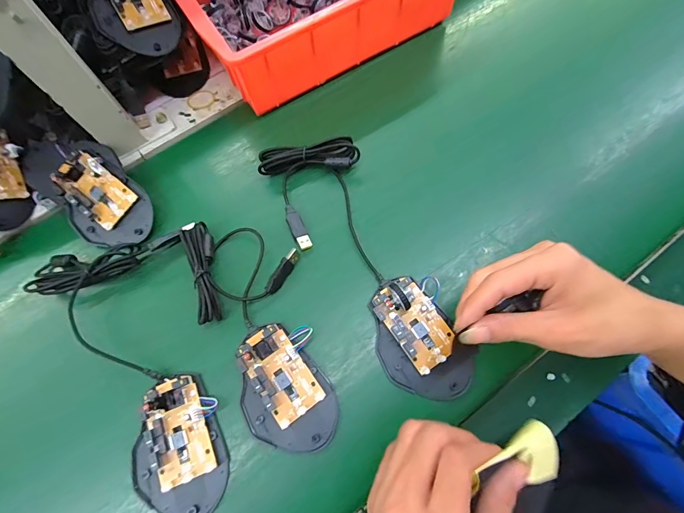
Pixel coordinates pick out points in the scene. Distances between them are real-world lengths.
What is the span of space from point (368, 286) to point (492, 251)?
12.5 cm

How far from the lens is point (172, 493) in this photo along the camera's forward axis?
27.9 cm

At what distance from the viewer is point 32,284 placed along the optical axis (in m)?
0.324

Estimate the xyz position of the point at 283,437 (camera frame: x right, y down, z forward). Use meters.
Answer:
(-0.048, 0.148, 0.291)

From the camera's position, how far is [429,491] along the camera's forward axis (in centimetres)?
19.9

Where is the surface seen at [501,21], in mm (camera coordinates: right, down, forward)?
(202, -297, 449)

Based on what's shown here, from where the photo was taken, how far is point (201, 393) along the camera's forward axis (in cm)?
30.4

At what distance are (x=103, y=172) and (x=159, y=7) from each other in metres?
0.176

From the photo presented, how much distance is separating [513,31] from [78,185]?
0.535 meters

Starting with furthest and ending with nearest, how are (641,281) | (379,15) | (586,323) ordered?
(379,15) → (641,281) → (586,323)

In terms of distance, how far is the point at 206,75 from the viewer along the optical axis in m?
0.431

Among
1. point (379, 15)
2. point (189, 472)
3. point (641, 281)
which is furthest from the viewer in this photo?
point (379, 15)

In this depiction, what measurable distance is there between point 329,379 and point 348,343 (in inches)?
1.35

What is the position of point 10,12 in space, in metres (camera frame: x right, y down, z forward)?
(-0.227, -0.168, 0.244)

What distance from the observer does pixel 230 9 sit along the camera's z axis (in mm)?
434

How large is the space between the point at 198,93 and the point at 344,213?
23.5cm

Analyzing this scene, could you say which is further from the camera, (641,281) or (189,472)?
(641,281)

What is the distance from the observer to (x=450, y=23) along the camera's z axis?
0.446 m

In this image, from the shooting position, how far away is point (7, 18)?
0.245m

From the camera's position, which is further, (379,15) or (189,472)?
(379,15)

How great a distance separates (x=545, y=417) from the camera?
0.295m

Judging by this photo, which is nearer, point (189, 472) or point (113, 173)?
point (189, 472)

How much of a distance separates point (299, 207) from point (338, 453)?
0.753 ft
